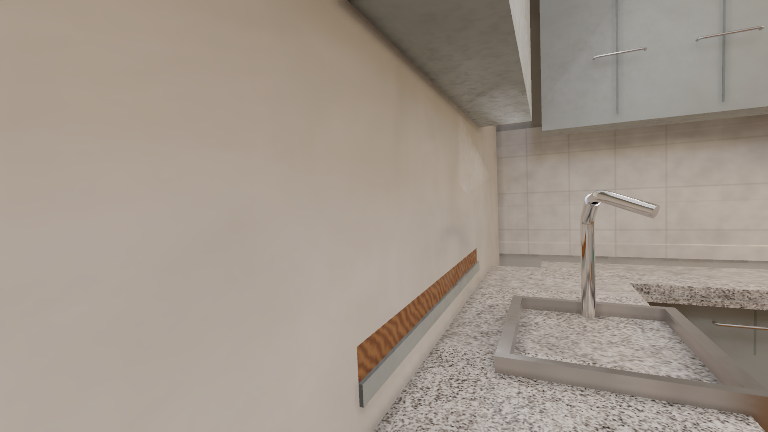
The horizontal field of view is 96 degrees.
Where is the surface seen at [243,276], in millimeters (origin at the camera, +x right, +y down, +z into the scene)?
(-186, 80, 458)

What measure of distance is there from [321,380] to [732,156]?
2996mm

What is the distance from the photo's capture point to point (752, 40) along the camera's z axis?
1886 mm

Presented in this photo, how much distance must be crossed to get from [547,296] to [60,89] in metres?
1.890

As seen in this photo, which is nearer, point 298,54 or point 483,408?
point 298,54

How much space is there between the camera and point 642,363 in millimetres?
1041

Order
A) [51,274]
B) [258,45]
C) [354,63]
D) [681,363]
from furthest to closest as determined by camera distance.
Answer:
[681,363]
[354,63]
[258,45]
[51,274]

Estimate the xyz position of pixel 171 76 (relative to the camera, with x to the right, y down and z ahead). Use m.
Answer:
(-0.230, -0.151, 0.374)

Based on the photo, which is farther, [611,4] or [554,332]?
[611,4]

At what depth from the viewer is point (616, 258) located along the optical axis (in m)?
2.598

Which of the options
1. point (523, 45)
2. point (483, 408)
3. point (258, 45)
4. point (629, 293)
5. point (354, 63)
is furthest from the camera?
point (629, 293)

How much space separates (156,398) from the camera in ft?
1.161

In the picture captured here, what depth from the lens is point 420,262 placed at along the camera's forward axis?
3.617ft

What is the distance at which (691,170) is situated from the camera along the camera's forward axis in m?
2.364

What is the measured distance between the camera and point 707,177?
2331 mm

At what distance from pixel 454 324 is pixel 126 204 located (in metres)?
1.295

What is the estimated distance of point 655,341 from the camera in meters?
1.186

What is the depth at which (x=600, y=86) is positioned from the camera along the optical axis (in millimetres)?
2193

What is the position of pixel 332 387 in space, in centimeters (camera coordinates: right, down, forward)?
(-9.6, 31.9, 64.3)

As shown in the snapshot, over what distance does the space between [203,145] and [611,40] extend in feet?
8.504

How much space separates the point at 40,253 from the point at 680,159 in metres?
3.163

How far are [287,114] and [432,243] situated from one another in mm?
795
